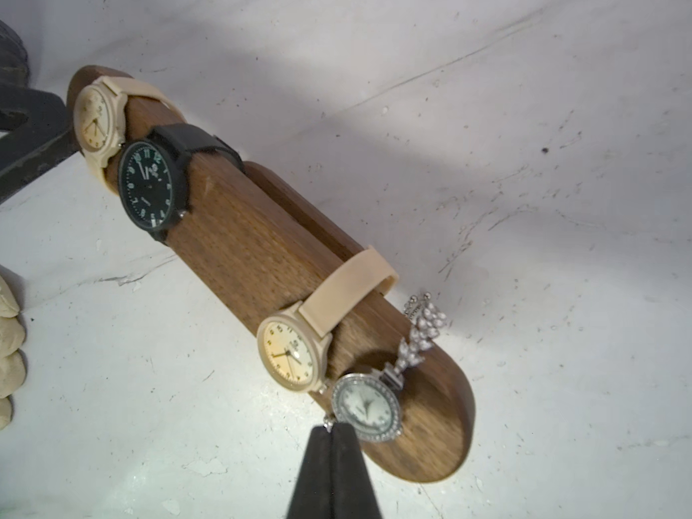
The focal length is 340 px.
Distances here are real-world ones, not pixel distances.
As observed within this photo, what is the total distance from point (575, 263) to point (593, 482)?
10.7 centimetres

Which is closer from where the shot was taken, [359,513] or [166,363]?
[359,513]

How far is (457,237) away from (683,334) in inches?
4.43

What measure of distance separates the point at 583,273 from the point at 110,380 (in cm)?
35.1

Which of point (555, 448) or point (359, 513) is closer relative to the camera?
point (359, 513)

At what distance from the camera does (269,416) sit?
0.236 metres

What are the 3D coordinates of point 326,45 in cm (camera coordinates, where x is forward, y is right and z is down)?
(22.2, -1.4, -13.4)

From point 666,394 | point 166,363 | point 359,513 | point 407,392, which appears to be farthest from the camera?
point 166,363

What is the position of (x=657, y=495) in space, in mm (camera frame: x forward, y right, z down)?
(177, 154, 109)

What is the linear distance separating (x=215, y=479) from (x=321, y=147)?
23.8 centimetres

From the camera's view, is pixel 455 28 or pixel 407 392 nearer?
pixel 407 392

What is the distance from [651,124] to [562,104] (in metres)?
0.041

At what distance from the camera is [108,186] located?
0.169 m

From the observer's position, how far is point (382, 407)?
0.118 metres

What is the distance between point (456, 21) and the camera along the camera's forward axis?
0.200 m

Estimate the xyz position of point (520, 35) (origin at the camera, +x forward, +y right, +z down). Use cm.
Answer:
(19.1, 9.7, -11.7)

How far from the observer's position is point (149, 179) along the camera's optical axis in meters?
0.148

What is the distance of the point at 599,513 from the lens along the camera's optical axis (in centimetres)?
18.4

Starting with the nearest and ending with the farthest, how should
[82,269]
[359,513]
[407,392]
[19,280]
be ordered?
[359,513]
[407,392]
[82,269]
[19,280]

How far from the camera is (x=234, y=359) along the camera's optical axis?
0.244 meters

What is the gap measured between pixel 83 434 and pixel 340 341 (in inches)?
11.86

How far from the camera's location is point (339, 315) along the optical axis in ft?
0.410

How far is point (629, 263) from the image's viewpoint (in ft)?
0.586
